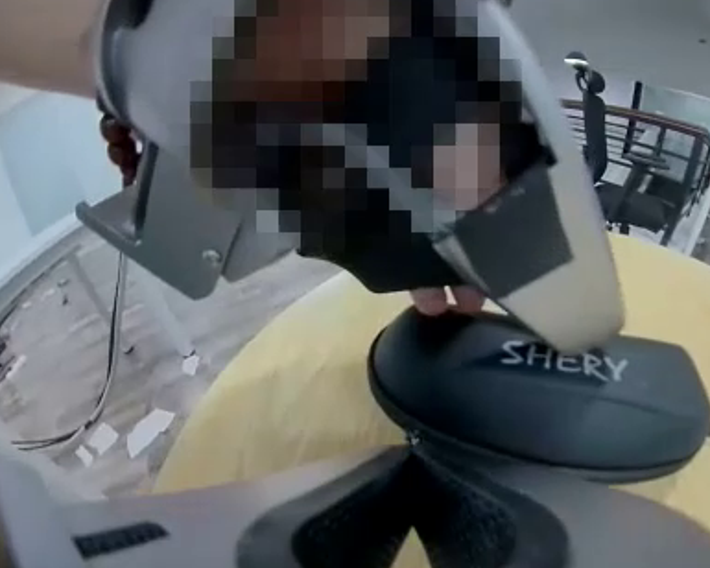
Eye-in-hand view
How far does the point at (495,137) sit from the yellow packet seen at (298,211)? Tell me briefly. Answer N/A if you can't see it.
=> N/A
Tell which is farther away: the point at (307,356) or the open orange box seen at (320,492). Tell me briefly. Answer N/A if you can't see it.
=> N/A
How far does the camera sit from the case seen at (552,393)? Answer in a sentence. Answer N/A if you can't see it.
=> The image puts the case seen at (552,393) at a depth of 82 millimetres.
